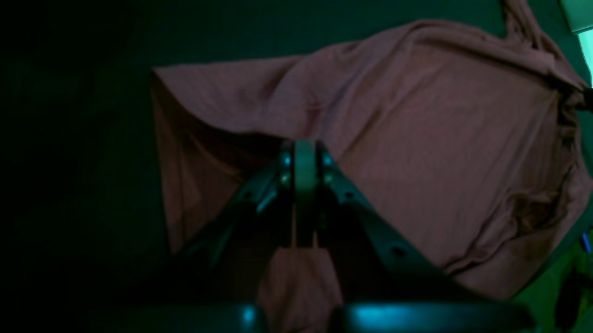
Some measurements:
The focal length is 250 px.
1. Please report the distance between the lens and the shirt at pixel (x=417, y=139). Use a full sentence.
Relative to the camera, the shirt at pixel (x=417, y=139) sits at a depth of 10.7 inches.
2. distance camera the point at (x=356, y=67)
Use a full sentence.
Measured from the camera, the point at (x=356, y=67) is 9.2 inches away.
3. Determine whether the point at (x=493, y=260) is positioned farther from the camera than the point at (x=253, y=74). Return a boolean.
True
4. is the point at (x=211, y=126) further away than 15 inches from cam
Return a boolean.
False
5. What's the depth of the point at (x=263, y=103) in this frame? Use a full sentence.
The point at (x=263, y=103) sits 7.8 inches from the camera.
6. Between the shirt at pixel (x=417, y=139) and the point at (x=244, y=157), how far is it? Use a full sentence.
As the crow flies, the point at (x=244, y=157) to the shirt at pixel (x=417, y=139) is 7.4 inches.
7. How far off is the point at (x=391, y=76) from whoever took this picture? Use a full sentence.
Seen from the camera, the point at (x=391, y=76) lies at a depth of 9.8 inches.
